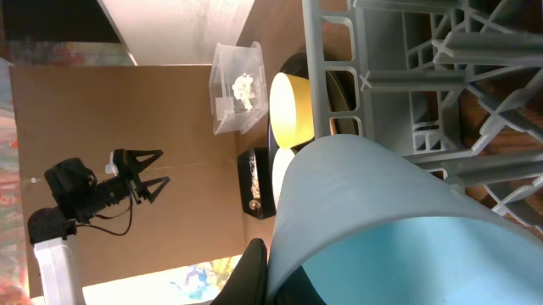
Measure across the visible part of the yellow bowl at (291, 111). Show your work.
Actual span ≈ 10.5 cm
Edges: (287, 75), (293, 146)
Span in pixels = √((293 − 287)² + (146 − 75)²) = 71 px
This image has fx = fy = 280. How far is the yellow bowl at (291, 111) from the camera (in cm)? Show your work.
Distance = focal length × actual span ÷ span in pixels = 280 × 10.5 ÷ 71 = 41.4 cm
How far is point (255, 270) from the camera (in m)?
0.070
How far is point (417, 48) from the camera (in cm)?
21.8
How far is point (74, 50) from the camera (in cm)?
100.7
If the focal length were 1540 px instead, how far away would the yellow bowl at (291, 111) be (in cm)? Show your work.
Distance = focal length × actual span ÷ span in pixels = 1540 × 10.5 ÷ 71 = 227.7 cm
